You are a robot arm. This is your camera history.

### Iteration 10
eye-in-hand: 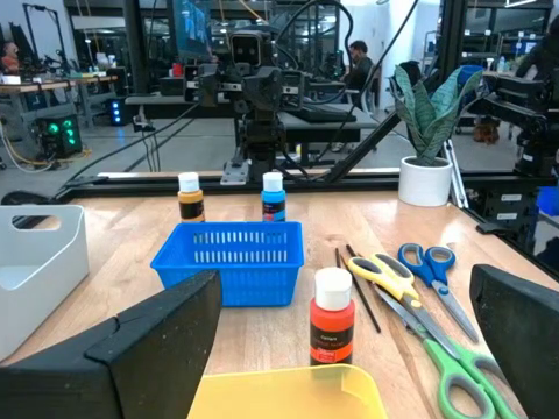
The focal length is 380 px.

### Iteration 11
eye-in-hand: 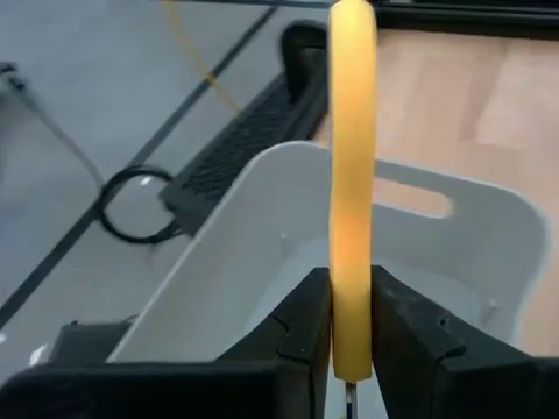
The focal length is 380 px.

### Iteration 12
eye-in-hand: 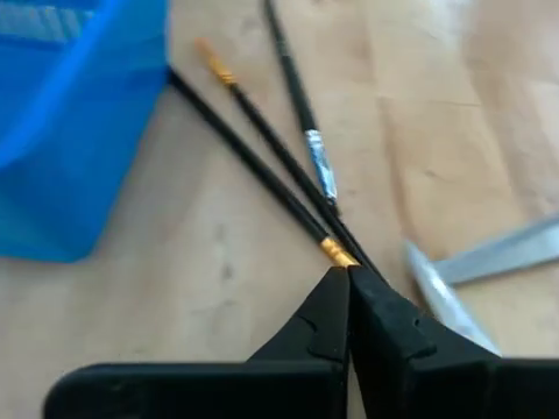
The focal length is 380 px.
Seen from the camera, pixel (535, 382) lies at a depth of three centimetres.
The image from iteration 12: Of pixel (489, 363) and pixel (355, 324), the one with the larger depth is pixel (355, 324).
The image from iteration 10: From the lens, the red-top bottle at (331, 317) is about twenty-seven centimetres away.
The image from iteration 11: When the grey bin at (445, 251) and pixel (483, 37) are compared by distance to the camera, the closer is the grey bin at (445, 251).
